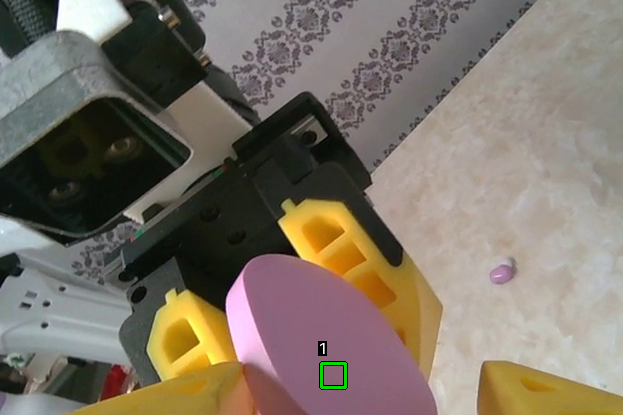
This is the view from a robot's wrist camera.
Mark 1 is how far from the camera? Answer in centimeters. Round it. 9 centimetres
